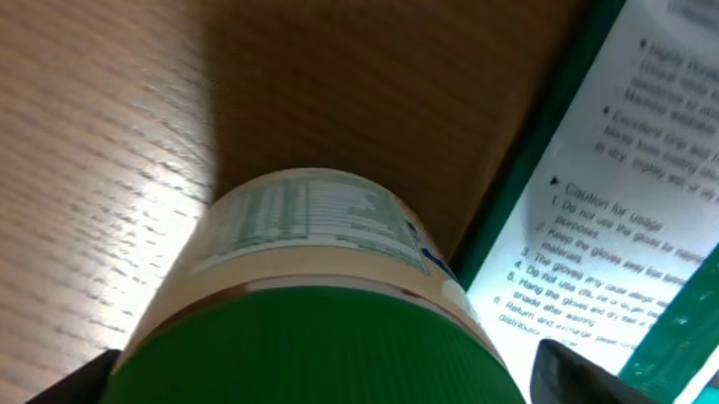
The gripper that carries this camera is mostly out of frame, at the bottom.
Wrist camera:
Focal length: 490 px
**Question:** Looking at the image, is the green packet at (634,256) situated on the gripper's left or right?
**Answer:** Confirmed: right.

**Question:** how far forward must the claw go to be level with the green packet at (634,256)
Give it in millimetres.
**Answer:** Approx. 28 mm.

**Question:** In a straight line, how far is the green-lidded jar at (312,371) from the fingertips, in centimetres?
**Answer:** It's 4.8 cm.

